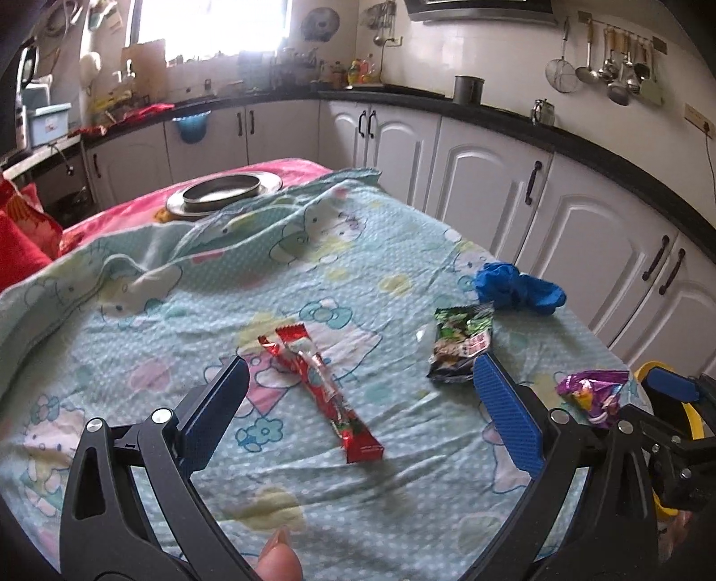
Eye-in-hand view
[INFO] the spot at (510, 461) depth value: 129mm
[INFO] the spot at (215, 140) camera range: 1067mm
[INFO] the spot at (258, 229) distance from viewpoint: 291mm
